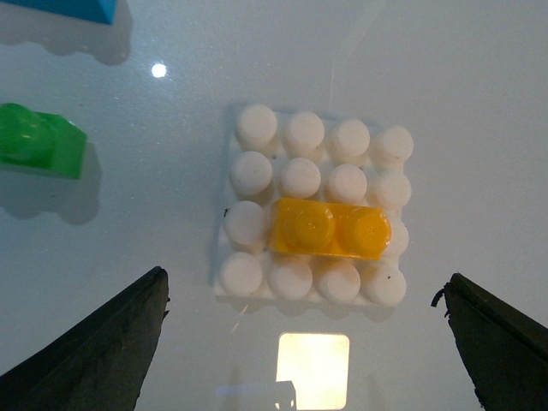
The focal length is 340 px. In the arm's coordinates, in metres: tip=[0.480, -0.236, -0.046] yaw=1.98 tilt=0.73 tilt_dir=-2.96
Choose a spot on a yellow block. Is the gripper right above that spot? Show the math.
Yellow block: pixel (331, 229)
Where the gripper would land: (246, 277)
Offset right in the picture ≈ 0.039 m
Offset up in the picture ≈ 0.028 m
Picture right, in the arm's axes = (cos(yaw), sin(yaw)) = (cos(1.98), sin(1.98)) = (-0.398, 0.917)
Picture up, in the arm's axes = (-sin(yaw), cos(yaw)) = (-0.917, -0.398)
Move = offset right · picture right + offset up · picture up = 0.039 · (-0.398, 0.917) + 0.028 · (-0.917, -0.398) = (-0.041, 0.025) m
Target = tip + move = (0.480, -0.236) + (-0.041, 0.025) = (0.439, -0.211) m
Distance to move = √((-0.041)² + 0.025²) = 0.048 m
Lined up (within 0.02 m)? 0.048 ≥ 0.02, so no
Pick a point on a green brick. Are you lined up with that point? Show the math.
Green brick: pixel (40, 141)
Where the gripper would land: (246, 277)
Offset right in the picture ≈ -0.114 m
Offset up in the picture ≈ 0.067 m
Picture right, in the arm's axes = (cos(yaw), sin(yaw)) = (cos(1.98), sin(1.98)) = (-0.398, 0.917)
Picture up, in the arm's axes = (-sin(yaw), cos(yaw)) = (-0.917, -0.398)
Move = offset right · picture right + offset up · picture up = -0.114 · (-0.398, 0.917) + 0.067 · (-0.917, -0.398) = (-0.016, -0.131) m
Target = tip + move = (0.480, -0.236) + (-0.016, -0.131) = (0.464, -0.367) m
Distance to move = √((-0.016)² + (-0.131)²) = 0.132 m
Lined up (within 0.02 m)? 0.132 ≥ 0.02, so no
